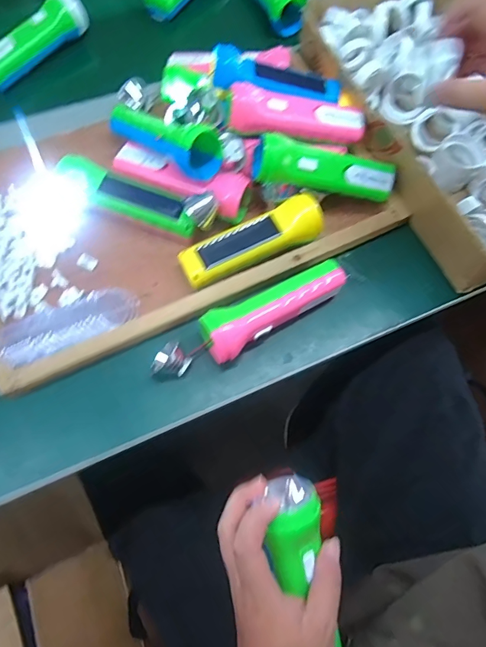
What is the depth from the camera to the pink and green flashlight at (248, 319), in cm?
40.9
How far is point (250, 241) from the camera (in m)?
0.421
